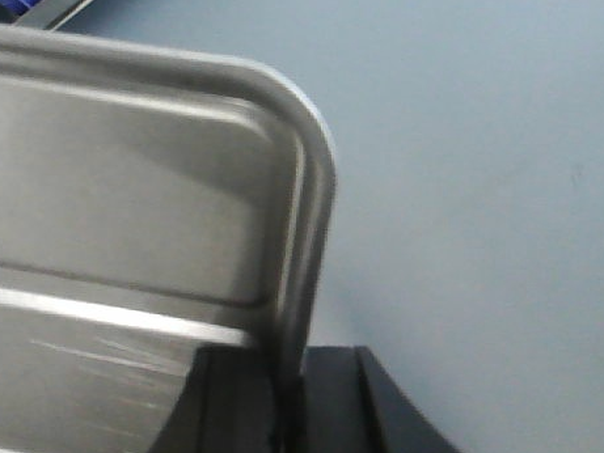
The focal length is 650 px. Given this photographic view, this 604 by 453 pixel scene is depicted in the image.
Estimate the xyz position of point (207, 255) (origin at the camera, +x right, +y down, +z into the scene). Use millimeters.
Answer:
(-17, 5, 119)

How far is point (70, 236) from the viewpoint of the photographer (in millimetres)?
122

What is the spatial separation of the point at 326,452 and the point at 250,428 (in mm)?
10

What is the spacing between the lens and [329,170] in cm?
10.3

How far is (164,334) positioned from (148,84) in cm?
5.0

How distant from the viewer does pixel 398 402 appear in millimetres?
92

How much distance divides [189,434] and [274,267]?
38mm

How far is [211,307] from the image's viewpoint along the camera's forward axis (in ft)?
0.409

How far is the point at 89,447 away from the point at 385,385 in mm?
82

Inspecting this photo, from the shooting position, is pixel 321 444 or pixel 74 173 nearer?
pixel 321 444

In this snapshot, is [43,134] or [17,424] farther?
[17,424]

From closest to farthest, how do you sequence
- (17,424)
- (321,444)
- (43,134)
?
(321,444)
(43,134)
(17,424)

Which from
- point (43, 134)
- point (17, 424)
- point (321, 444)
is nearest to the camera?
point (321, 444)

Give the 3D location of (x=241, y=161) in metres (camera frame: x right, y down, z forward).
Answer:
(-0.010, -0.011, 0.109)

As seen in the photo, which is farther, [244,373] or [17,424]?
[17,424]

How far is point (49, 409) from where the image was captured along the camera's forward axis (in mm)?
141

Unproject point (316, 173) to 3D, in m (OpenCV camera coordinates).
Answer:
(0.002, -0.009, 0.105)

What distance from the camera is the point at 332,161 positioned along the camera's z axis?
0.103 metres

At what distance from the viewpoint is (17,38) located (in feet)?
0.336

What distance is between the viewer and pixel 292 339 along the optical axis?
11.0cm

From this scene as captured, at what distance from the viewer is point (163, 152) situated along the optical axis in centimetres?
11.0
